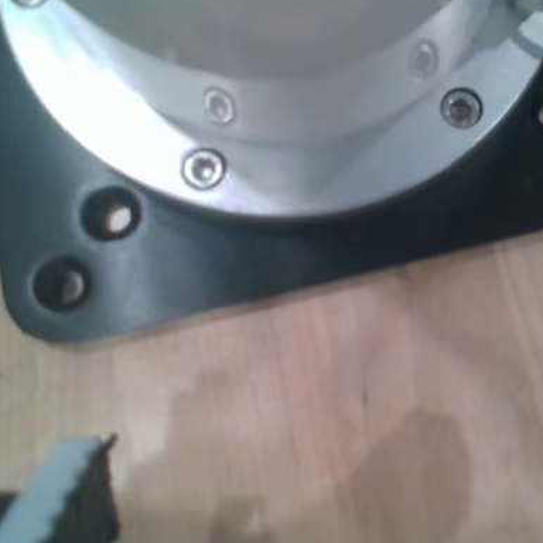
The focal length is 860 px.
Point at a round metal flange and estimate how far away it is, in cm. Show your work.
Pixel: (365, 135)
Edge pixels: (21, 68), (502, 118)
Span in pixels = √((502 - 21)² + (118 - 68)²) = 484 px
Actual span ≈ 10.0 cm
Distance from the camera = focal length · actual span / span in pixels = 860 · 10.0 / 484 = 17.8 cm
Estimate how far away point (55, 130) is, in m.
0.188
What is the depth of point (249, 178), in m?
0.177
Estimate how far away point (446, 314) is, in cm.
18.9
